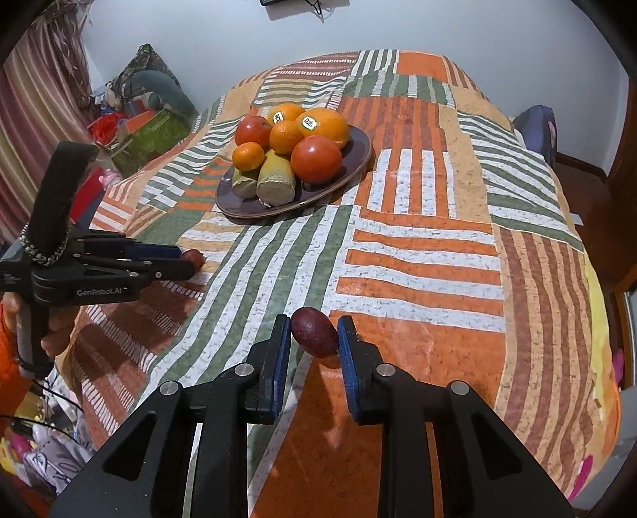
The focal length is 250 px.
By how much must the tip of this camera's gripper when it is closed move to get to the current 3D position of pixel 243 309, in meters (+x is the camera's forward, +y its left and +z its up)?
(0.044, 0.050, 0.004)

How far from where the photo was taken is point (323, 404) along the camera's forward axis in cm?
12.1

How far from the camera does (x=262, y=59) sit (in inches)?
39.35

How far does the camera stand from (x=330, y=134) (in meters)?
0.238

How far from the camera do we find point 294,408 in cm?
12.3

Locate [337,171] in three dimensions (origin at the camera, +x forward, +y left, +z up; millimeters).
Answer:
(226, -26, 90)

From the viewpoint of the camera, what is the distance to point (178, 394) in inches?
2.47

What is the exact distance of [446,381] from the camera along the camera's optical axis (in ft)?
0.365

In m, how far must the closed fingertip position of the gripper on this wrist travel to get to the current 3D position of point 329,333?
0.017

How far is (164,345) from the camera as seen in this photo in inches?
6.34

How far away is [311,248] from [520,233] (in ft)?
0.603

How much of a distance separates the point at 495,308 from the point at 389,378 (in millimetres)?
106

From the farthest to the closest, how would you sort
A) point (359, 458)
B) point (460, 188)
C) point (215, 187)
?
point (215, 187) → point (460, 188) → point (359, 458)

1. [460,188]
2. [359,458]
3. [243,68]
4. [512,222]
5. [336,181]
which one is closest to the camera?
[359,458]

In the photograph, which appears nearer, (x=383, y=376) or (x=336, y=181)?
(x=383, y=376)

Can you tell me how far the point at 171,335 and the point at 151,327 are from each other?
30 mm

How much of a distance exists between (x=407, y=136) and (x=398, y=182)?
9.5 cm

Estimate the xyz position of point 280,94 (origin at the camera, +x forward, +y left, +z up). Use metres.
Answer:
(0.436, 0.067, 0.365)

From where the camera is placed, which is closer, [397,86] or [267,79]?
[397,86]

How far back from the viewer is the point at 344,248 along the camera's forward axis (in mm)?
184

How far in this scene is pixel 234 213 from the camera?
0.790ft

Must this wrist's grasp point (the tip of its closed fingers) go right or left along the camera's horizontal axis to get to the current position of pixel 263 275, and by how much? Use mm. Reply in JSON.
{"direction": "left", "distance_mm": 37}

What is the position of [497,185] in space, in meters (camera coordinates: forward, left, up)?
(0.183, -0.184, 0.078)

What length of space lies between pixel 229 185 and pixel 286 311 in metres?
0.204

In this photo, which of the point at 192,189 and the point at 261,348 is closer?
the point at 261,348

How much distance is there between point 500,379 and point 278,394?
4.97 inches

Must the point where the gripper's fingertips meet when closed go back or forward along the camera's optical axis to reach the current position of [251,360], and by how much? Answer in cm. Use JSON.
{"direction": "back", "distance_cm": 4.3}
